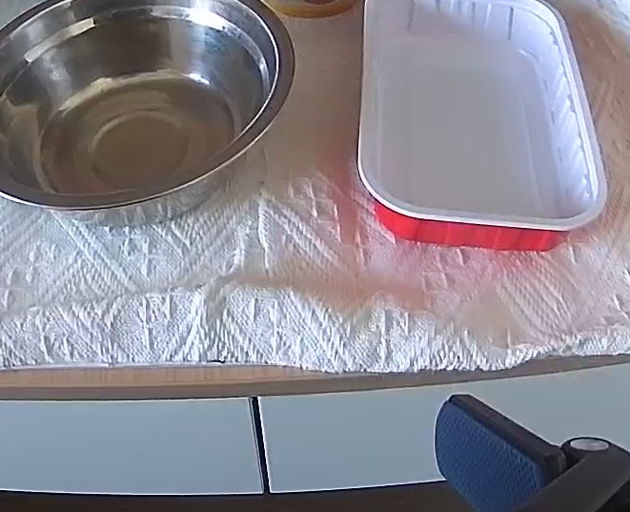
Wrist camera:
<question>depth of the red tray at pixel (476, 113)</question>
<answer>roughly 37.9 cm</answer>
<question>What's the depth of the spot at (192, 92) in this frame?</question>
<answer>roughly 38.5 cm</answer>
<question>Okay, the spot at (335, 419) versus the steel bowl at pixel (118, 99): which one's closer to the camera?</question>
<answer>the spot at (335, 419)</answer>
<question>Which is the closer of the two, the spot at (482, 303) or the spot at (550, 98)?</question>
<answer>the spot at (482, 303)</answer>
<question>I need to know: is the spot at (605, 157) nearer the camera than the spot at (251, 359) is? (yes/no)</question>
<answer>no</answer>
